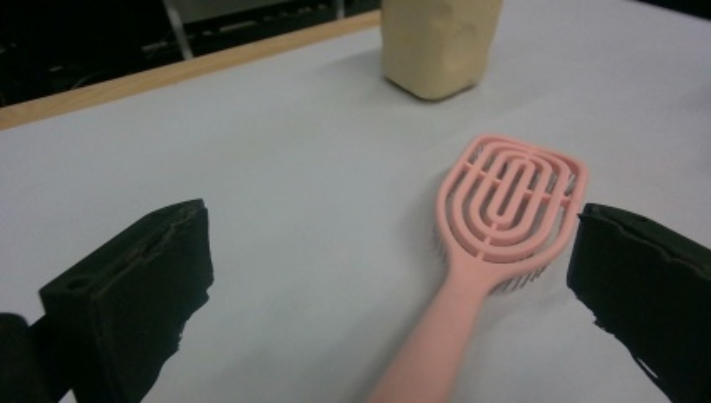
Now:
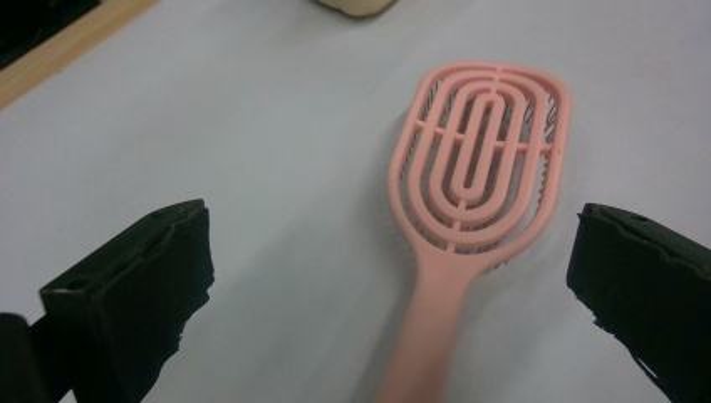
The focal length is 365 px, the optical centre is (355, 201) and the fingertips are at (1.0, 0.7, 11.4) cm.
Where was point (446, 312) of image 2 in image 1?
[468, 306]
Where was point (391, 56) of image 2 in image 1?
[445, 129]
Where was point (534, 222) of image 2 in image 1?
[552, 246]
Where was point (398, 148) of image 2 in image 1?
[446, 180]
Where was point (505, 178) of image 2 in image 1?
[531, 214]
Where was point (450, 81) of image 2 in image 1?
[493, 145]
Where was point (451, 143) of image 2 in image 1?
[490, 184]
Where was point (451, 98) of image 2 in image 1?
[493, 156]
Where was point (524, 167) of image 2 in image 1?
[546, 209]
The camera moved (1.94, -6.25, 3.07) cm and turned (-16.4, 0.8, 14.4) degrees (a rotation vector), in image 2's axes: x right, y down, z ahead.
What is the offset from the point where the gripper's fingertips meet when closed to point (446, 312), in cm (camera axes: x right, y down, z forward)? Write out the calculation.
In image 1: (468, 306)
Lens distortion: small
Without the rotation = (468, 306) rotated by (16.4, -0.8, -14.4) degrees = (468, 170)
Shift in y = 170 - 312 = -142 px
Pixels from centre = 170 - 201 = -31 px
Depth = (focal length · move down - pixels from centre · move ahead) / shift = (365 · (-6.25) - (-31) · 3.07) / (-142) = (-2281.25 - (-95.17)) / (-142) = -2186.08 / (-142) = 15.4 cm
Right of the camera = (x - centre x) · depth / focal length = (446 - 355) · 15.4 / 365 = 3.8 cm
Down from the camera = (y - centre y) · depth / focal length = (312 - 201) · 15.4 / 365 = 4.7 cm
From the fingertips = (right, down, depth) - fingertips = (3.8, 4.7, 15.4) - (1.0, 0.7, 11.4) = (2.8, 4.0, 4.0) cm
If I closed now, would that point be between the fingertips? no
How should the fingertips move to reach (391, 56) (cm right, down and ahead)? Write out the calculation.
In image 1: (445, 129)
Lens distortion: small
Without the rotation = (445, 129) rotated by (16.4, -0.8, -14.4) degrees = (413, -11)
Shift in y = -11 - 56 = -67 px
Pixels from centre = -11 - 201 = -212 px
Depth = (focal length · move down - pixels from centre · move ahead) / shift = (365 · (-6.25) - (-212) · 3.07) / (-67) = (-2281.25 - (-650.84)) / (-67) = -1630.41 / (-67) = 24.3 cm
Right of the camera = (x - centre x) · depth / focal length = (391 - 355) · 24.3 / 365 = 2.4 cm
Down from the camera = (y - centre y) · depth / focal length = (56 - 201) · 24.3 / 365 = -9.7 cm
From the fingertips = (right, down, depth) - fingertips = (2.4, -9.7, 24.3) - (1.0, 0.7, 11.4) = (1.4, -10.4, 12.9) cm
If I closed now, would that point be between the fingertips? no
